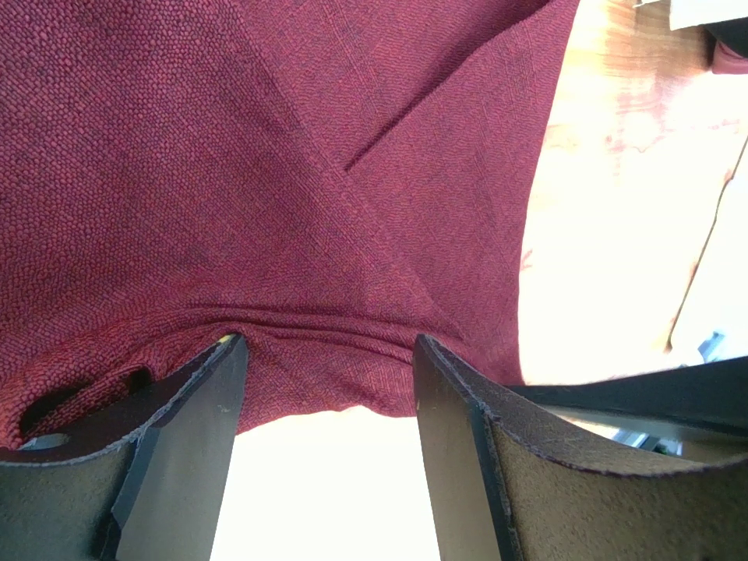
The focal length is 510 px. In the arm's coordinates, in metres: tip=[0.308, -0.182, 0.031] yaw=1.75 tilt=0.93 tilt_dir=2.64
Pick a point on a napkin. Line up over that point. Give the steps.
Napkin: at (174, 175)
Spot straight below the gripper: (279, 331)
Gap right in the picture ≈ -0.035 m
Gap up in the picture ≈ 0.050 m
Picture right, in the arm's axes = (cos(yaw), sin(yaw)) = (cos(1.75), sin(1.75)) = (-0.178, 0.984)
Picture up, in the arm's axes = (-sin(yaw), cos(yaw)) = (-0.984, -0.178)
Move = gap right × picture right + gap up × picture up = -0.035 × (-0.178, 0.984) + 0.050 × (-0.984, -0.178) = (-0.043, -0.043) m
Goal = tip + move = (0.308, -0.182) + (-0.043, -0.043) = (0.265, -0.225) m
Distance to move = √((-0.043)² + (-0.043)²) = 0.061 m
Lined up before moving (within 0.02 m)? 0.061 ≥ 0.02, so no
